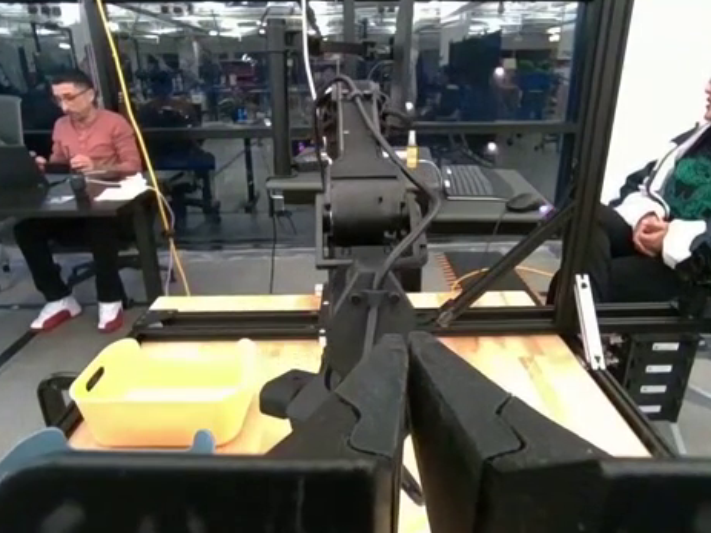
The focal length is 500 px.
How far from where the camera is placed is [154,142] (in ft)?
11.080

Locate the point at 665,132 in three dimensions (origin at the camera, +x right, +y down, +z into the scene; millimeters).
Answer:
(2002, -862, 3155)

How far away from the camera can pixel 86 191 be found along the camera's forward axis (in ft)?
6.634

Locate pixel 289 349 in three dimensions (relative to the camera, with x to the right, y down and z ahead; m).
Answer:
(-0.106, 0.134, 0.805)

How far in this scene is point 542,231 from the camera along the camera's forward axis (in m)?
0.772

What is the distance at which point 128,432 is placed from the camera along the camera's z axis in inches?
23.53

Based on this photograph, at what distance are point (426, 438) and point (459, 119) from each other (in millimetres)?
3653

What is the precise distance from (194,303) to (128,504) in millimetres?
966

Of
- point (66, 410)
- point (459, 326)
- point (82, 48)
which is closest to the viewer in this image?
point (66, 410)

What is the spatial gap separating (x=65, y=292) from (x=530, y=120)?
3.143m

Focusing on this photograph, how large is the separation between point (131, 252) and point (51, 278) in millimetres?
414

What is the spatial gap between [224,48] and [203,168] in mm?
797

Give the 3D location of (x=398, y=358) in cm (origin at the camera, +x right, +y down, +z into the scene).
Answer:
(0.8, 1.6, 8.9)

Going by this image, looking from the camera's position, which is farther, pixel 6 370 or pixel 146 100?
pixel 146 100

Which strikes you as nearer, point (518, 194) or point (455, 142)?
point (518, 194)

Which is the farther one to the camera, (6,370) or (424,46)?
(424,46)

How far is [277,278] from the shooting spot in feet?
9.889

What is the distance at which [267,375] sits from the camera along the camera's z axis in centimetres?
73.7

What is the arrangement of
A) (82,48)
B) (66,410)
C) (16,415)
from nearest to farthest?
(66,410)
(16,415)
(82,48)

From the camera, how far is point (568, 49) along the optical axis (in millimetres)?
3368

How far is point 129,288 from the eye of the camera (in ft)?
9.415

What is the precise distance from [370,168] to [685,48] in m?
3.526

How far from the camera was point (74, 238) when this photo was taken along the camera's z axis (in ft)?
8.121
